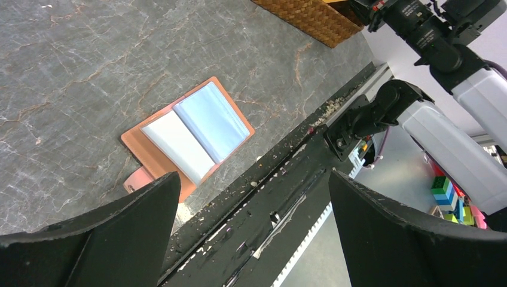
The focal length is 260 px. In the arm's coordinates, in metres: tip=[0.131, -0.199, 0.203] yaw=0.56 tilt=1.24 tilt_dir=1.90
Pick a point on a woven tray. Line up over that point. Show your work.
Woven tray: at (310, 15)
Going straight down, the gripper lands at: (162, 199)
Gap right in the picture ≈ 0.227 m
Gap up in the picture ≈ 0.350 m
Picture right, in the arm's axes = (cos(yaw), sin(yaw)) = (cos(0.56), sin(0.56)) = (0.847, 0.531)
Picture up, in the arm's axes = (-sin(yaw), cos(yaw)) = (-0.531, 0.847)
Move = gap right × picture right + gap up × picture up = 0.227 × (0.847, 0.531) + 0.350 × (-0.531, 0.847) = (0.006, 0.417) m
Target = tip + move = (0.131, -0.199) + (0.006, 0.417) = (0.137, 0.218) m
Distance to move = √(0.006² + 0.417²) = 0.417 m
Already lined up (within 0.02 m)? 0.417 ≥ 0.02, so no
